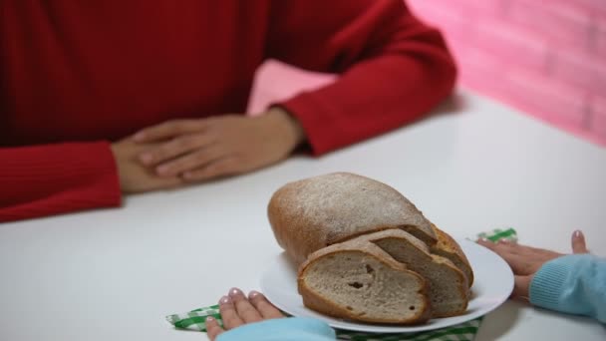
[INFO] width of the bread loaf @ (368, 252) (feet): 0.4
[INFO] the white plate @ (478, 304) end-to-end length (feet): 0.8
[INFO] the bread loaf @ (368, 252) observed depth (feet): 4.0
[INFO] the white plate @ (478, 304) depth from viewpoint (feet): 4.1
